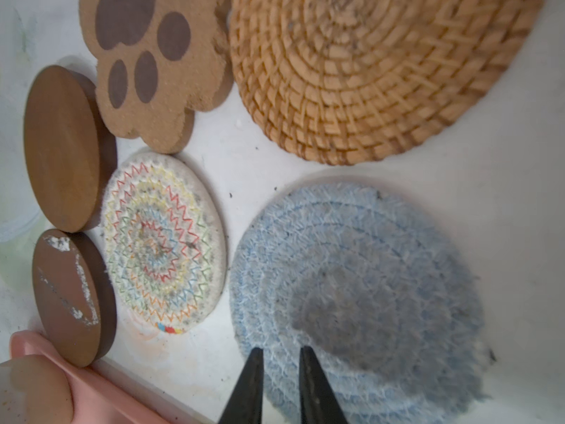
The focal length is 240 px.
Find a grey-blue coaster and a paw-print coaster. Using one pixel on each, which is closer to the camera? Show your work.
Grey-blue coaster: at (349, 278), depth ≈ 10.0 cm
Paw-print coaster: at (156, 43), depth ≈ 12.4 cm
Depths: 10.0 < 12.4
Closer: grey-blue coaster
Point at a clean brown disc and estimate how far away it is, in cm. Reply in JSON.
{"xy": [69, 143], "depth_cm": 16.4}
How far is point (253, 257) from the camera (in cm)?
11.9
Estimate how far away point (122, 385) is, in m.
0.19
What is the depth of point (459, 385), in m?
0.09
